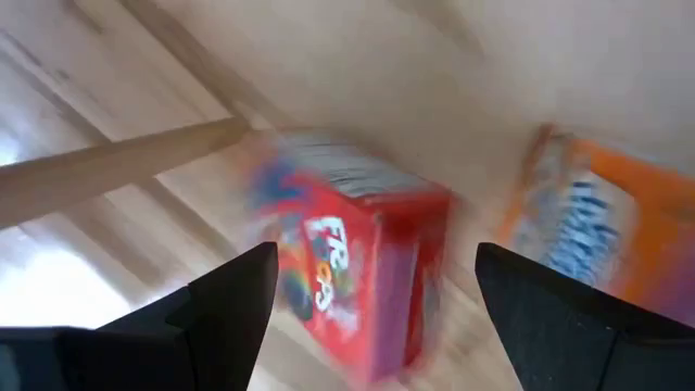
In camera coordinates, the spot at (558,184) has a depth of 18.0 cm.
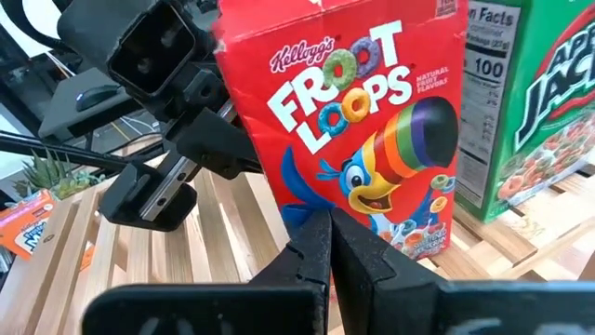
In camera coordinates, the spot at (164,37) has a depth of 15.5 cm.
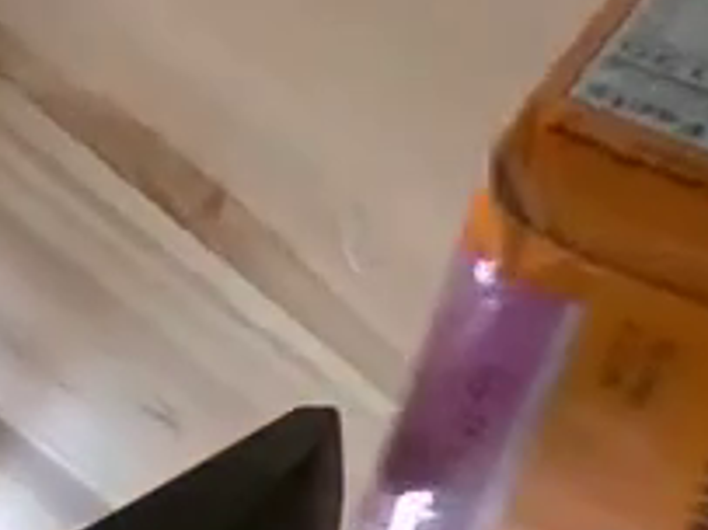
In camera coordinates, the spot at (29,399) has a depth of 30.6 cm.
